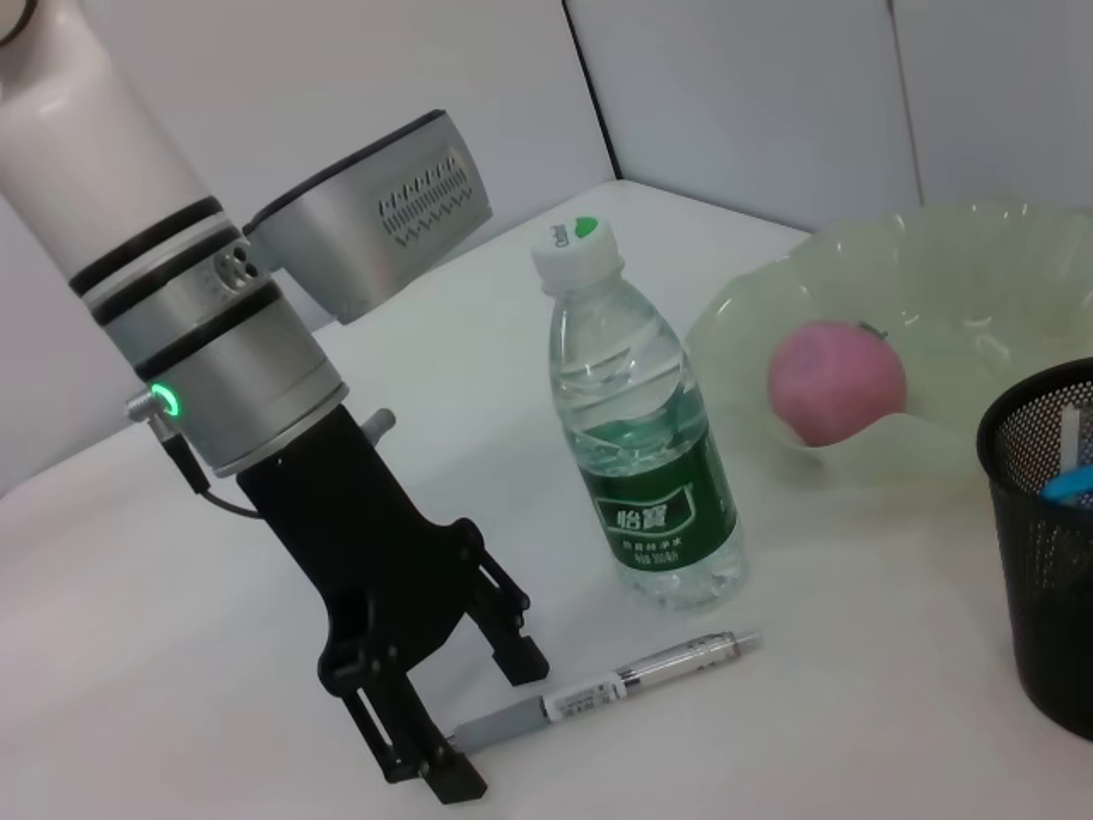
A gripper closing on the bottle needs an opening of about 5.8 cm.
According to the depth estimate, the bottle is 40.7 cm from the camera.
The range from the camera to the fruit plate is 56.5 cm.
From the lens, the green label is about 43.0 cm away.
